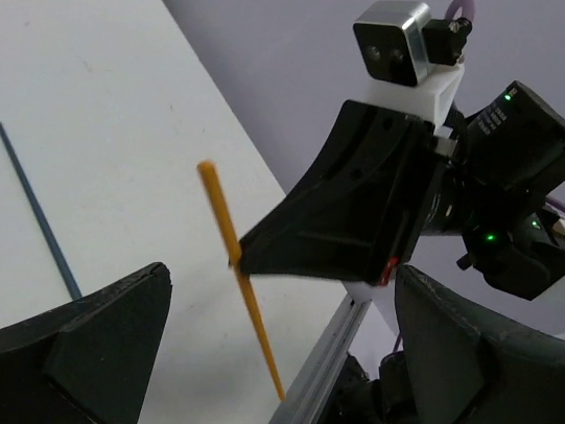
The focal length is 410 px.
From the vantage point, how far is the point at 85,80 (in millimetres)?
494

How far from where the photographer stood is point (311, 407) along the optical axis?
505mm

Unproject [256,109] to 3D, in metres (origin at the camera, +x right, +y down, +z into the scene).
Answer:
(-0.050, -0.198, 0.800)

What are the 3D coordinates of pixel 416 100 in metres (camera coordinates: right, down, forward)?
(0.078, -0.065, 0.237)

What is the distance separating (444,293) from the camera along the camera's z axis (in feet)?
0.35

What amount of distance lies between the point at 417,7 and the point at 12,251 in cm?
34.1

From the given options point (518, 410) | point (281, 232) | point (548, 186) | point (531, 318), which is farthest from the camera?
point (531, 318)

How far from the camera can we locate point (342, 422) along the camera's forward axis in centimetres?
53.1

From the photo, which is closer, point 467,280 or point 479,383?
point 479,383

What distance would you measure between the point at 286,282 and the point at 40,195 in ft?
1.16

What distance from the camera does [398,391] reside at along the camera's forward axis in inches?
18.80

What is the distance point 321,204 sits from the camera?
0.22 m

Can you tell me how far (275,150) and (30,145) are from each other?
471mm

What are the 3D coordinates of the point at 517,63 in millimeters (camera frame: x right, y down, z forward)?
(355, -225, 610)

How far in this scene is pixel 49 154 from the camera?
0.41m

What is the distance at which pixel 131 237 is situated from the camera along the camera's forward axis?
0.43 m

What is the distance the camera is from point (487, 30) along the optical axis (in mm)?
620

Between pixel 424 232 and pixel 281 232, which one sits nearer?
pixel 281 232

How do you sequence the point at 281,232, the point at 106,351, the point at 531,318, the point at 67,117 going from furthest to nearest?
the point at 531,318 > the point at 67,117 > the point at 281,232 > the point at 106,351

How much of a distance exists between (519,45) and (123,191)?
597mm

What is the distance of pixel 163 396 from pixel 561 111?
65.6 cm

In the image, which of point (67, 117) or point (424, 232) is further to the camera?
point (67, 117)

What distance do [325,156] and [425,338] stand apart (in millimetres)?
153
